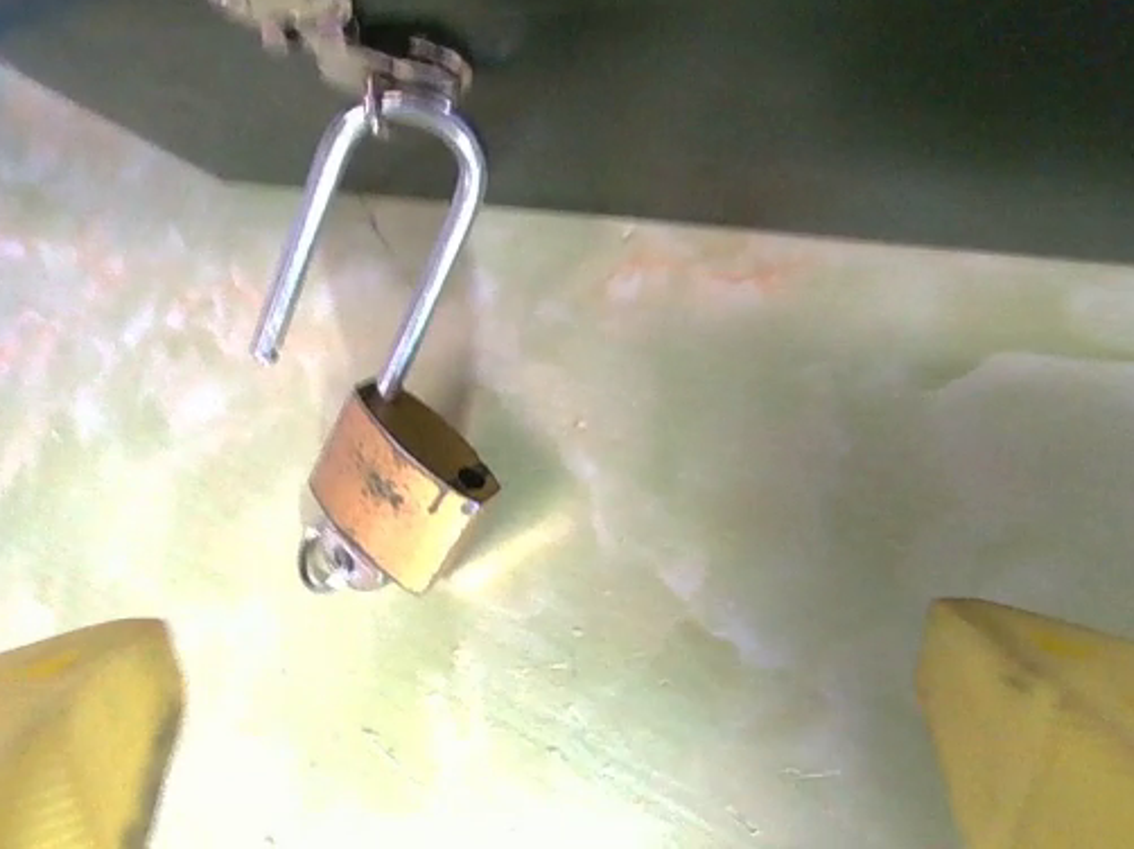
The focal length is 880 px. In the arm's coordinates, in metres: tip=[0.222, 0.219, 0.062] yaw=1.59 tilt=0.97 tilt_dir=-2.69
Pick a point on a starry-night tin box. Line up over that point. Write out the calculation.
Starry-night tin box: pixel (751, 14)
Where the gripper would land: (718, 661)
Gap right in the image ≈ 0.035 m
Gap up in the image ≈ 0.055 m
Image right, in the arm's axes = (cos(yaw), sin(yaw)) = (cos(1.59), sin(1.59)) = (-0.019, 1.000)
Image up, in the arm's axes = (-sin(yaw), cos(yaw)) = (-1.000, -0.019)
Move = gap right * image right + gap up * image up = 0.035 * (-0.019, 1.000) + 0.055 * (-1.000, -0.019) = (-0.056, 0.034) m
New position = tip + move = (0.222, 0.219) + (-0.056, 0.034) = (0.166, 0.253) m
Distance to move = sqrt((-0.056)^2 + 0.034^2) = 0.066 m
Already lined up (within 0.02 m)? 0.066 >= 0.02, so no
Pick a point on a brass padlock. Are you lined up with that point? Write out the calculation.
Brass padlock: pixel (400, 488)
Where the gripper would land: (718, 661)
Gap right in the image ≈ -0.043 m
Gap up in the image ≈ 0.028 m
Image right, in the arm's axes = (cos(yaw), sin(yaw)) = (cos(1.59), sin(1.59)) = (-0.019, 1.000)
Image up, in the arm's axes = (-sin(yaw), cos(yaw)) = (-1.000, -0.019)
Move = gap right * image right + gap up * image up = -0.043 * (-0.019, 1.000) + 0.028 * (-1.000, -0.019) = (-0.027, -0.044) m
New position = tip + move = (0.222, 0.219) + (-0.027, -0.044) = (0.195, 0.175) m
Distance to move = sqrt((-0.027)^2 + (-0.044)^2) = 0.052 m
Lined up (within 0.02 m)? 0.052 >= 0.02, so no
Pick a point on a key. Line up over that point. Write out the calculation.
Key: pixel (328, 561)
Where the gripper would land: (718, 661)
Gap right in the image ≈ -0.076 m
Gap up in the image ≈ 0.020 m
Image right, in the arm's axes = (cos(yaw), sin(yaw)) = (cos(1.59), sin(1.59)) = (-0.019, 1.000)
Image up, in the arm's axes = (-sin(yaw), cos(yaw)) = (-1.000, -0.019)
Move = gap right * image right + gap up * image up = -0.076 * (-0.019, 1.000) + 0.020 * (-1.000, -0.019) = (-0.019, -0.076) m
New position = tip + move = (0.222, 0.219) + (-0.019, -0.076) = (0.203, 0.143) m
Distance to move = sqrt((-0.019)^2 + (-0.076)^2) = 0.078 m
Already lined up (within 0.02 m)? 0.078 >= 0.02, so no
